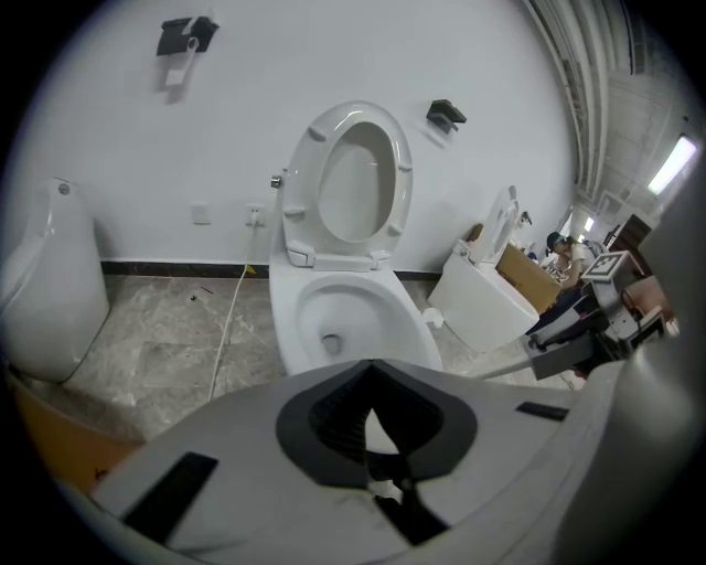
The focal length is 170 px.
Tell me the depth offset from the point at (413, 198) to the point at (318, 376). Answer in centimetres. -75.3 cm
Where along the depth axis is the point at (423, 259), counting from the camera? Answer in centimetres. 121.4 cm
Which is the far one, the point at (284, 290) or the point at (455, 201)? the point at (455, 201)
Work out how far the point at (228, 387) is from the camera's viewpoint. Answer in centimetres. 39.8 cm
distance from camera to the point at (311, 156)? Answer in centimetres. 30.2 cm
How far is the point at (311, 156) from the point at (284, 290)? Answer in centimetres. 29.8 cm
